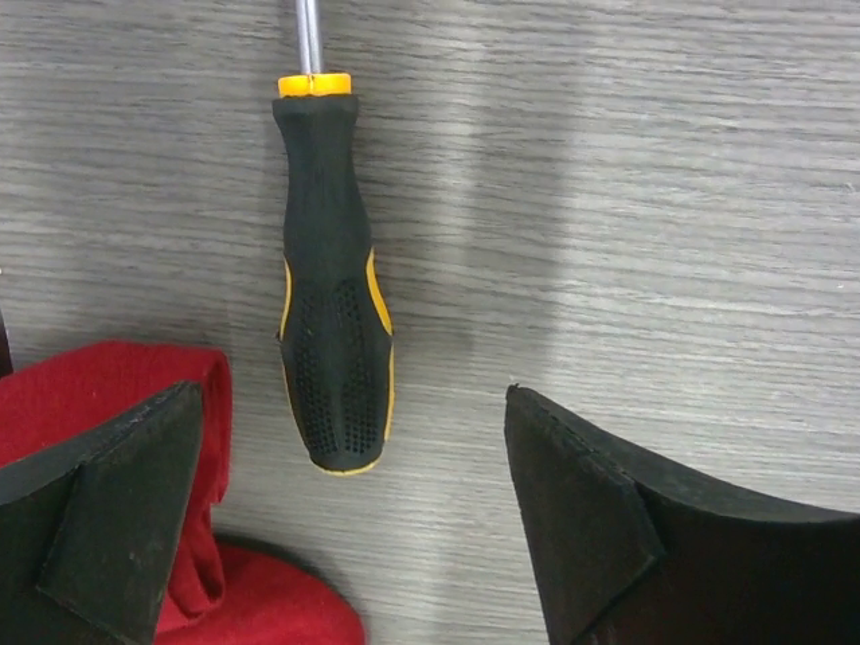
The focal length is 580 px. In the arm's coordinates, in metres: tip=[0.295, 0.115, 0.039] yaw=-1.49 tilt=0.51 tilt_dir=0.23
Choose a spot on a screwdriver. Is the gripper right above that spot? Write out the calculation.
Screwdriver: at (335, 328)
Spot straight below the gripper: (351, 395)
Error right in the image ≈ -0.005 m
Error up in the image ≈ 0.018 m
Image right, in the arm's axes = (cos(yaw), sin(yaw)) = (cos(-1.49), sin(-1.49)) = (0.081, -0.997)
Image up, in the arm's axes = (-sin(yaw), cos(yaw)) = (0.997, 0.081)
Move = error right × image right + error up × image up = -0.005 × (0.081, -0.997) + 0.018 × (0.997, 0.081) = (0.018, 0.006) m
Target = tip + move = (0.295, 0.115) + (0.018, 0.006) = (0.313, 0.121) m
Length of the move = √(0.018² + 0.006²) = 0.019 m
Lined up (within 0.02 m)? 0.019 < 0.02, so yes
